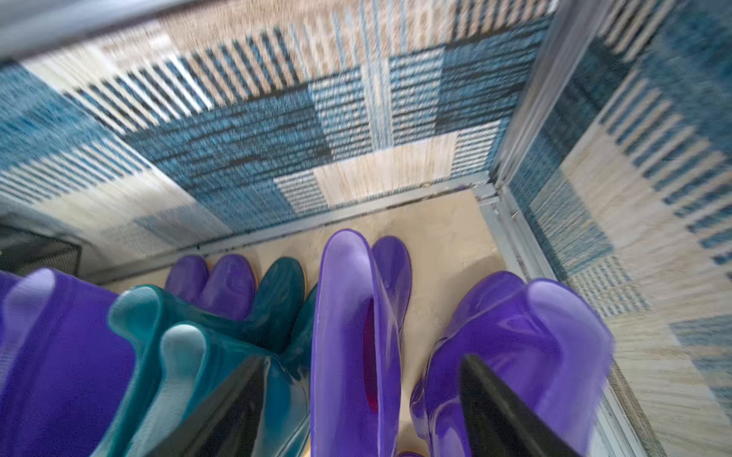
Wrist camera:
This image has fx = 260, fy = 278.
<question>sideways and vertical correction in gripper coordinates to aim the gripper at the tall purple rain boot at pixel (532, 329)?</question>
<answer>Right 10.9 centimetres, down 4.2 centimetres</answer>
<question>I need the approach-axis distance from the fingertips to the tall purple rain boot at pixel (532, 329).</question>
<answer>5.9 centimetres</answer>
